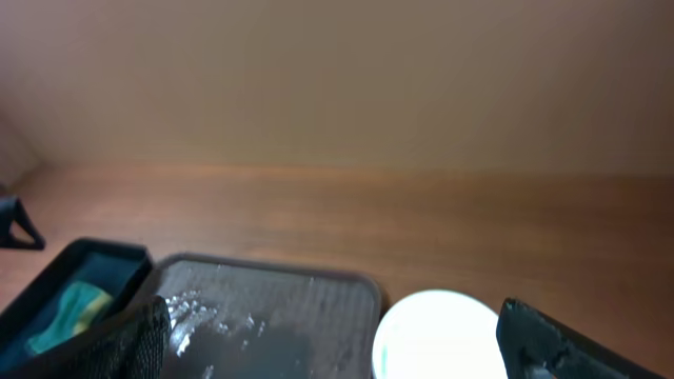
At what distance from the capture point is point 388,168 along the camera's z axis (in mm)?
735

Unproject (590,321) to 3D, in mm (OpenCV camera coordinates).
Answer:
(346, 180, 457)

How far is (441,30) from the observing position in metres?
0.52

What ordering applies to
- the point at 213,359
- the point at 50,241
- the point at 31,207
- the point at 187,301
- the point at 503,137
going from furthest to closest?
the point at 31,207 > the point at 50,241 > the point at 503,137 > the point at 187,301 > the point at 213,359

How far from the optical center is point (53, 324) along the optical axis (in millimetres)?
521

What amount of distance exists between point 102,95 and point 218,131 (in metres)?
0.26

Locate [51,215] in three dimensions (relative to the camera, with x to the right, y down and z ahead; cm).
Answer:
(-64.4, 6.2, 77.0)

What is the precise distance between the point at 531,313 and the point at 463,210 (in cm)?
58.1

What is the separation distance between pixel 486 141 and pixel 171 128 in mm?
669

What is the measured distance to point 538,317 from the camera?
78mm

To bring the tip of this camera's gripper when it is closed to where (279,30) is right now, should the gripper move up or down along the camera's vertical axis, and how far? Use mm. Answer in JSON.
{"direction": "up", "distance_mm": 299}

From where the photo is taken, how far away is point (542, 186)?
25.43 inches

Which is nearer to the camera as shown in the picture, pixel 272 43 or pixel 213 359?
pixel 213 359

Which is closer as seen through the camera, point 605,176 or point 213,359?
point 213,359

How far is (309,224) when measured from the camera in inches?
25.61

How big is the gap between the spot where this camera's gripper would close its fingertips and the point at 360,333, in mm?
426

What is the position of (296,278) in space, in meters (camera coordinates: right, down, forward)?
(-0.062, 0.149, 0.564)

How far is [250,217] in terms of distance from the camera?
2.247 feet

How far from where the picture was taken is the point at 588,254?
0.53 meters

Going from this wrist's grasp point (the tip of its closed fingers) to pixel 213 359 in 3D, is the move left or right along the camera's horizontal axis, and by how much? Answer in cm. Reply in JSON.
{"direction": "left", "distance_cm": 17.1}

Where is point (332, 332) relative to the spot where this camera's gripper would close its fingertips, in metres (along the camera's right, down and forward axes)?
(-0.002, 0.172, 0.395)

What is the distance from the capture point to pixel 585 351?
0.07 metres

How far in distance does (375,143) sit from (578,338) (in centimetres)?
63.8

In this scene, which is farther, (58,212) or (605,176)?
(58,212)

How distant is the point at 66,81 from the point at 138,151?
200 millimetres

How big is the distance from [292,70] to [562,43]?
0.43 metres

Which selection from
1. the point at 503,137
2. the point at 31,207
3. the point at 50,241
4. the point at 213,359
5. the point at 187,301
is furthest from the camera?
the point at 31,207
